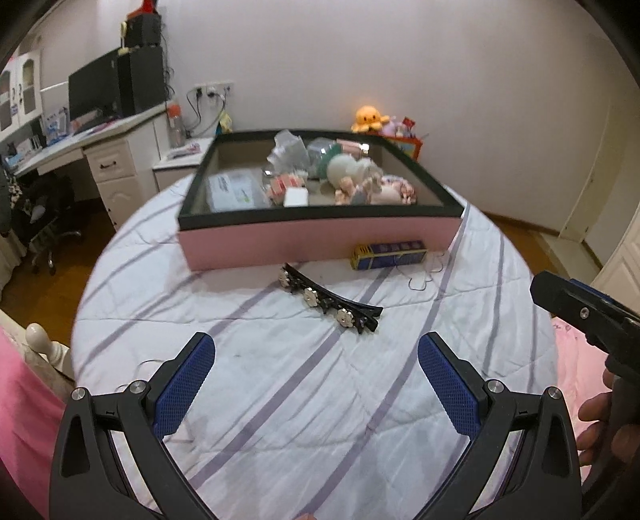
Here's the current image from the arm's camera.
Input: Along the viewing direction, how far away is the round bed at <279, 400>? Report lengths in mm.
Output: approximately 135 millimeters
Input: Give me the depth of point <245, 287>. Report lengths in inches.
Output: approximately 7.8 inches
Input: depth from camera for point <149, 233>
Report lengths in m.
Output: approximately 0.233 meters
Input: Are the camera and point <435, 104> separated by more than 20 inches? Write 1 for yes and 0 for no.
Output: 1
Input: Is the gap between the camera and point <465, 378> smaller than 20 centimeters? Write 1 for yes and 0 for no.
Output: 1
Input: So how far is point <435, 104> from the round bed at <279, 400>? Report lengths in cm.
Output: approximately 162.7 centimeters
